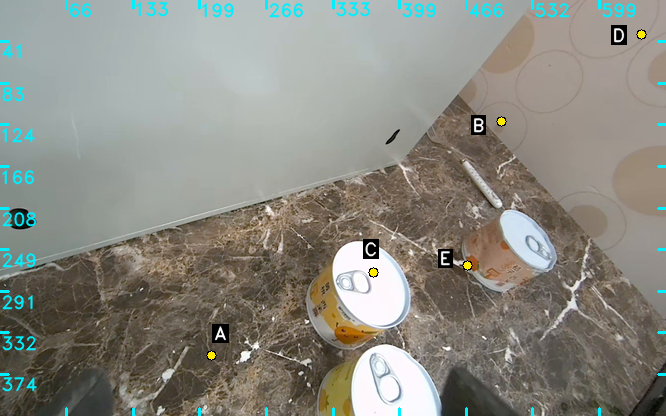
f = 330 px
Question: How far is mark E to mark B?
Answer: 17 in

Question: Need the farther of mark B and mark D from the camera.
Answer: Mark B

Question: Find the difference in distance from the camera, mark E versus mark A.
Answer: 8 in

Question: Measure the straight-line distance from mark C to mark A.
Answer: 6 in

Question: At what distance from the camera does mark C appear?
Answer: 12 in

